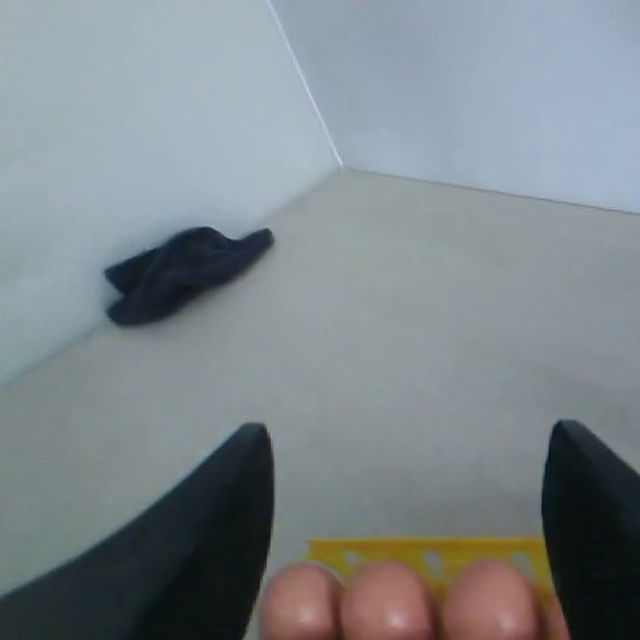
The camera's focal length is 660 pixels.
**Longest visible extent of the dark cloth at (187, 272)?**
Approx. 21.3 centimeters

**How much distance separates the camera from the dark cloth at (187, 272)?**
Approx. 76.6 centimeters

